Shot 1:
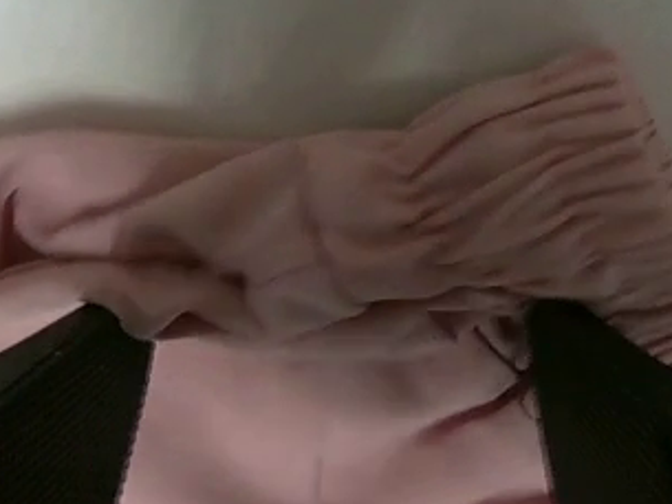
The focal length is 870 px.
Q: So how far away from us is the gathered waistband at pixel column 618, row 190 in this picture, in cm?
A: 11.8cm.
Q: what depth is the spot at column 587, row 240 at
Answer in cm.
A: 12.1cm.
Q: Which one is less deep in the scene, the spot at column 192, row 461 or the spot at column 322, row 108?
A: The spot at column 322, row 108.
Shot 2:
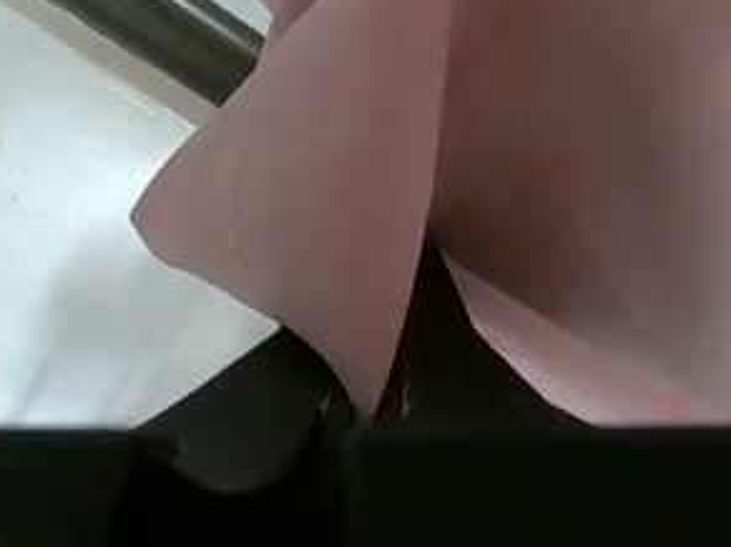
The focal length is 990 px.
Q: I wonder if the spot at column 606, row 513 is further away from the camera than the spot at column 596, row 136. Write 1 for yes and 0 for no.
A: 0
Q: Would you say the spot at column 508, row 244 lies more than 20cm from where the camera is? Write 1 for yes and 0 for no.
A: 0
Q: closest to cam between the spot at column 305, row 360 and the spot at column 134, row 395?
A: The spot at column 305, row 360.
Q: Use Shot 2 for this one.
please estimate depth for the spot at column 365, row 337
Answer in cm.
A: 10.4cm.
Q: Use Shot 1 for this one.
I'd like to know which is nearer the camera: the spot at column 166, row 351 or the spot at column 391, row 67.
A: The spot at column 391, row 67.
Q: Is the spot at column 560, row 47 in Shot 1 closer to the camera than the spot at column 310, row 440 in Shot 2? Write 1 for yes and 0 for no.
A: 0
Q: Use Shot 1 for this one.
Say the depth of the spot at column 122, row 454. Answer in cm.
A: 13.3cm.
